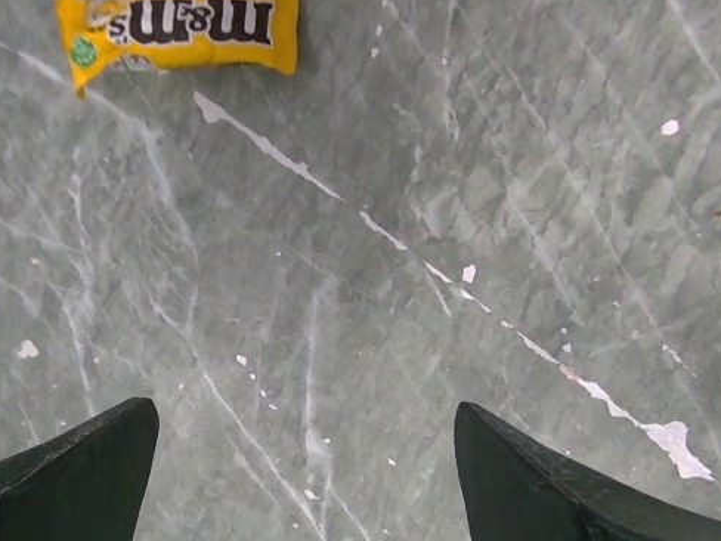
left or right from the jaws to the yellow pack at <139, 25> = Left
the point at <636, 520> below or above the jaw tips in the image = Below
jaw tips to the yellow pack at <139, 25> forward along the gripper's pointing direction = 21.8cm
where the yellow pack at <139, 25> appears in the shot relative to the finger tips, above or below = Above
